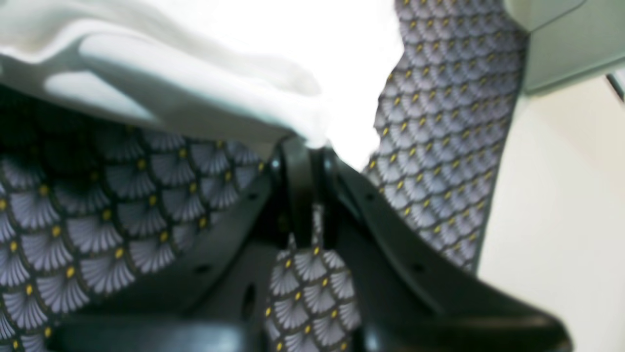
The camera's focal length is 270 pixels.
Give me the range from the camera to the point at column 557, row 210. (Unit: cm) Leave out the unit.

38.6

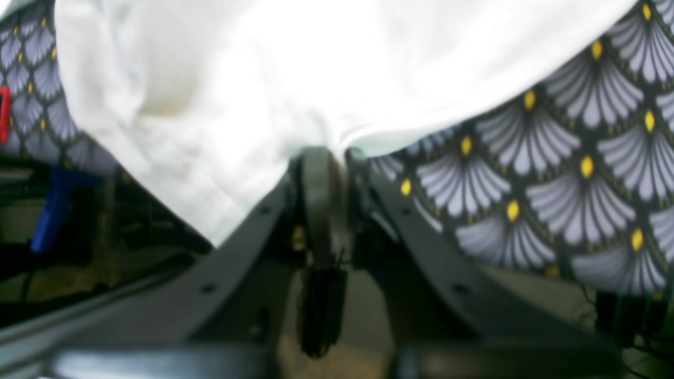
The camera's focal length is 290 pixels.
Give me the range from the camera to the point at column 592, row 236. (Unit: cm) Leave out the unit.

9.1

